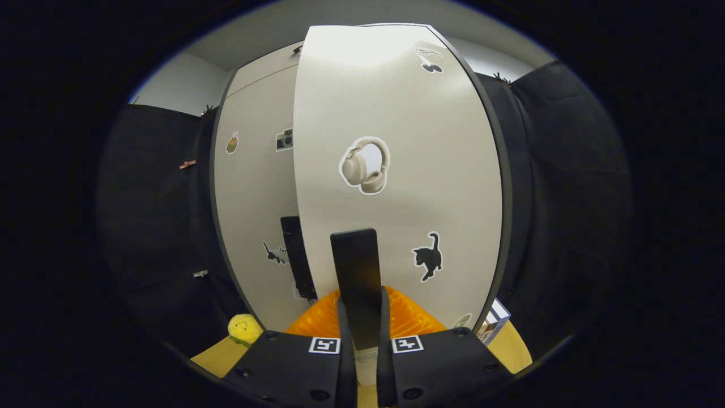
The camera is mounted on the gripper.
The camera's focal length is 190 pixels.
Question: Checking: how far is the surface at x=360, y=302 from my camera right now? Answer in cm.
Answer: approximately 11.6 cm

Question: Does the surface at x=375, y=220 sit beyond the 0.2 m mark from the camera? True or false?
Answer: false

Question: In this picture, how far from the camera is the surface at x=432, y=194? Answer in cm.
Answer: approximately 14.1 cm

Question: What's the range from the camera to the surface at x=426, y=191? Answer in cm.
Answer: approximately 14.0 cm

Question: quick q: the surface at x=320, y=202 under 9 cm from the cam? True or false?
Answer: false

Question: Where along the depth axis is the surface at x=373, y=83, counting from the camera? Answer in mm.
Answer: approximately 123 mm

